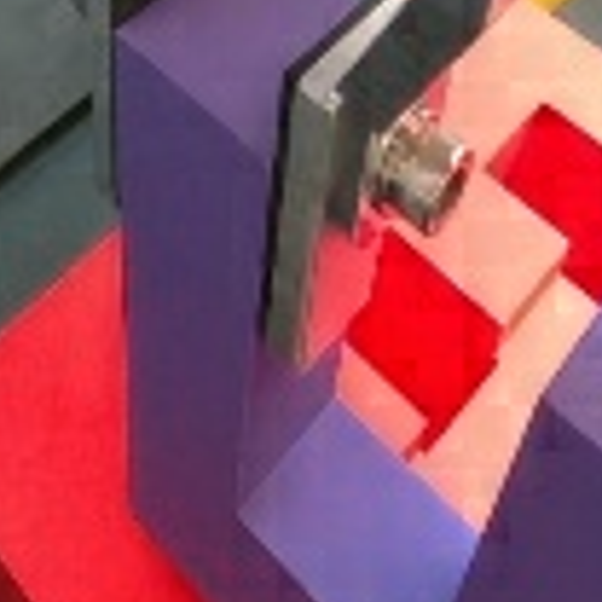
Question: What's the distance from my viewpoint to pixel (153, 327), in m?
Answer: 0.168 meters

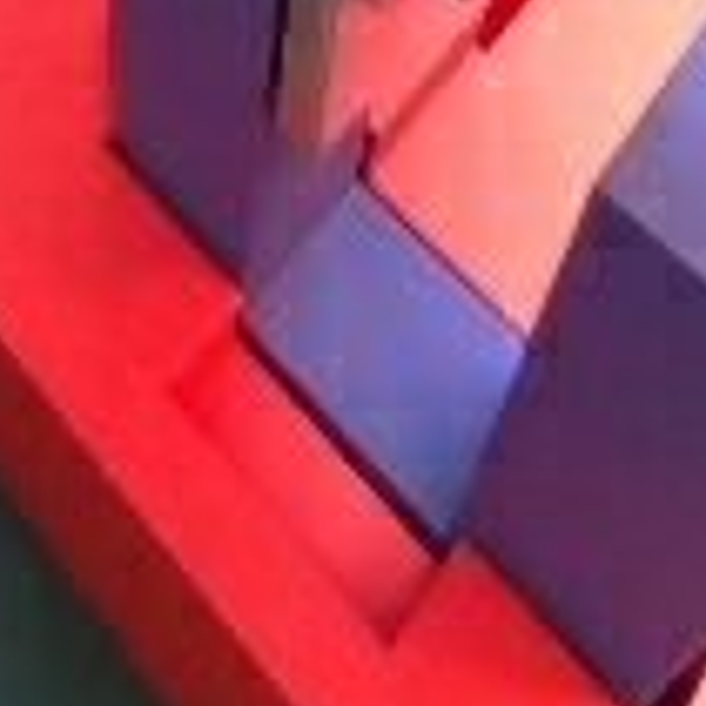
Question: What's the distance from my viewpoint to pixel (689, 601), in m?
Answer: 0.131 meters

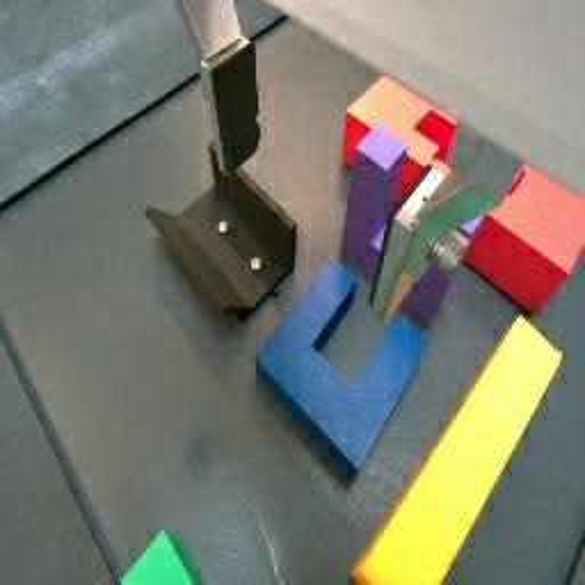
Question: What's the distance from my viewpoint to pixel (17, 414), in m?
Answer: 0.276 meters

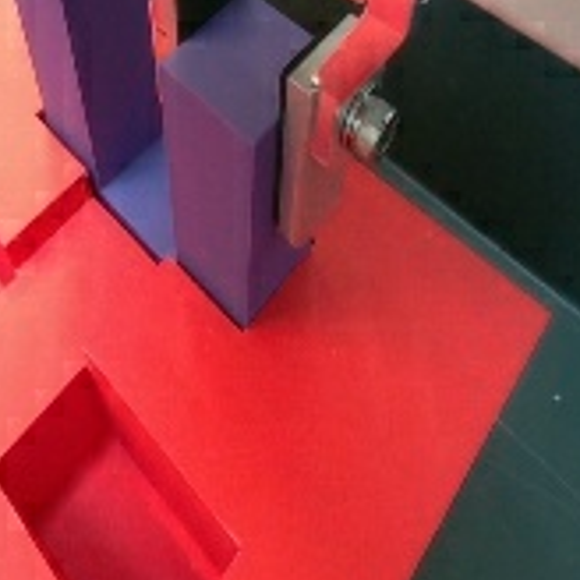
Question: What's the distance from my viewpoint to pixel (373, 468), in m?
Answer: 0.144 meters

